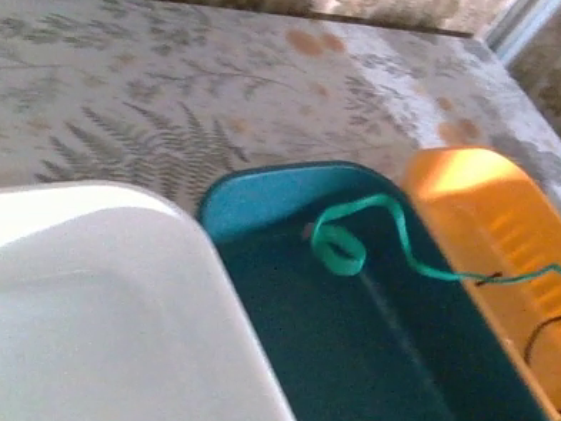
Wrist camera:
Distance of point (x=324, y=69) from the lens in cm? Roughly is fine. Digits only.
55
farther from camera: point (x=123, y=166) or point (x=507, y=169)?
point (x=507, y=169)
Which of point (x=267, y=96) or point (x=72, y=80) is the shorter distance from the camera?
point (x=72, y=80)
